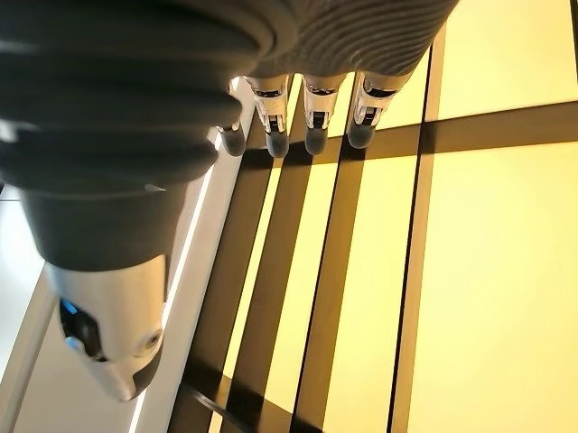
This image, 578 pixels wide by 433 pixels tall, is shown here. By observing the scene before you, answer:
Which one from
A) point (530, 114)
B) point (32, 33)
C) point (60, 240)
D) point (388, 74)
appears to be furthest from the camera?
point (530, 114)

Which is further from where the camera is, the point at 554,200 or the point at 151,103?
the point at 554,200

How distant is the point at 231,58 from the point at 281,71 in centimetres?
4.1

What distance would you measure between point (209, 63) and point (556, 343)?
71.2 cm

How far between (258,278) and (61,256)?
2.565 ft

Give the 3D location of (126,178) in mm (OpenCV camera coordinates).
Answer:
(-36, -13, 69)

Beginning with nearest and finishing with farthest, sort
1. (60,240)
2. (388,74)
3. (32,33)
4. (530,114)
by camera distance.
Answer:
1. (32,33)
2. (60,240)
3. (388,74)
4. (530,114)

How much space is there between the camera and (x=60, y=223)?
0.071 m

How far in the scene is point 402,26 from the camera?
0.257 feet

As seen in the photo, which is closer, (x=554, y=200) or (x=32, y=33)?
(x=32, y=33)

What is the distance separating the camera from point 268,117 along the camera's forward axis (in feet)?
0.530

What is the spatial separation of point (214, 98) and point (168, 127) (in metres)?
0.013

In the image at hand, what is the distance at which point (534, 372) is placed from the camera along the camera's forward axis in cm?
50.4

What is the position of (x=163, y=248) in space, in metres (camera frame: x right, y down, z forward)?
(-0.034, 0.006, 0.088)

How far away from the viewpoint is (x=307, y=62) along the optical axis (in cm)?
9.2

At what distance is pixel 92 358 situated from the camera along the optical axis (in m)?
0.089

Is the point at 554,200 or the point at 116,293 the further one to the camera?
the point at 554,200

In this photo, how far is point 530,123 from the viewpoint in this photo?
56.1 centimetres

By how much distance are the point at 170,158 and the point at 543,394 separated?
2.336 feet

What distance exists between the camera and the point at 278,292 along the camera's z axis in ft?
2.777

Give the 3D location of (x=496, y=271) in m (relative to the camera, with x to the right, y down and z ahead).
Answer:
(0.450, 0.083, 0.583)

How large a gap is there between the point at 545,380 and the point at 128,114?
0.721 metres

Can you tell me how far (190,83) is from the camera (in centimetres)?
6.4
